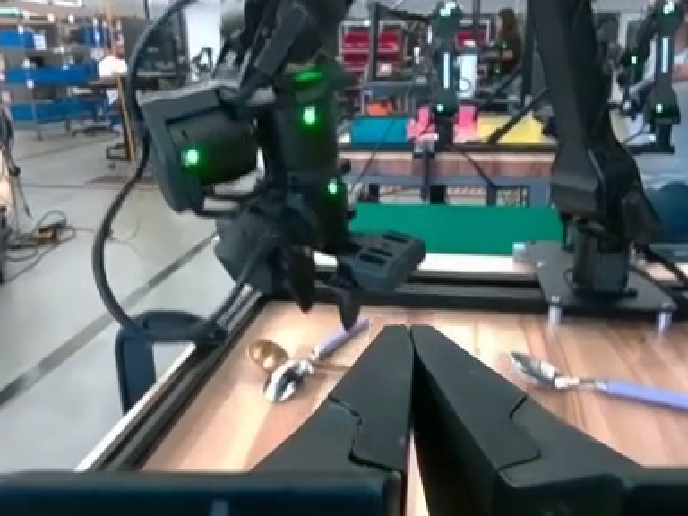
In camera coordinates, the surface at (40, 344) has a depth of 247.9 cm.
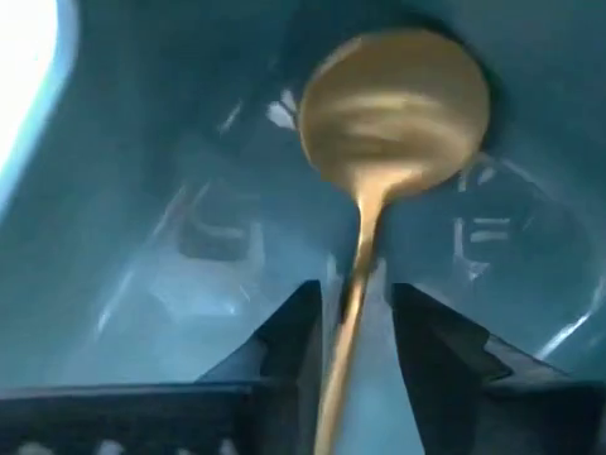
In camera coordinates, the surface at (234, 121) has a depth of 11.2 cm.
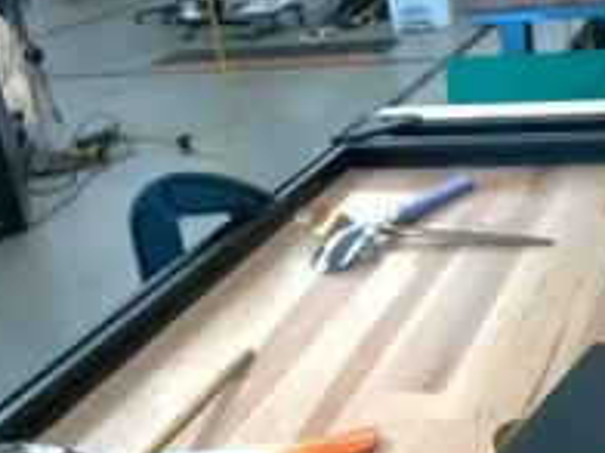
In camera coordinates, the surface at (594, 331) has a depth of 50.1 cm.
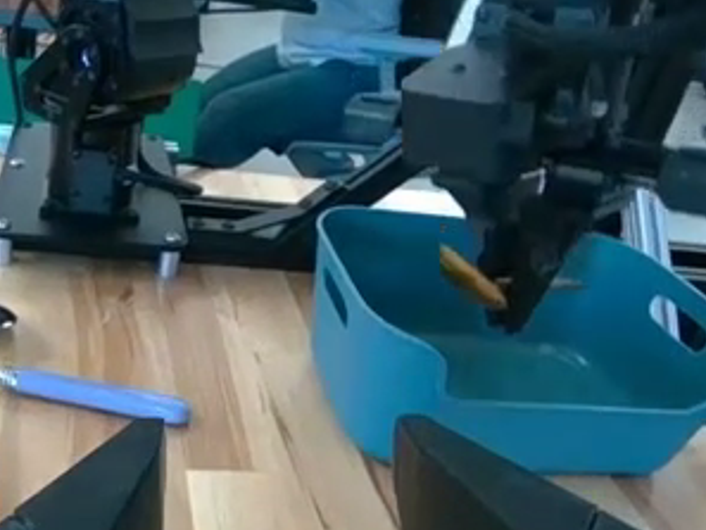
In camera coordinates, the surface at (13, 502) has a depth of 29.1 cm.
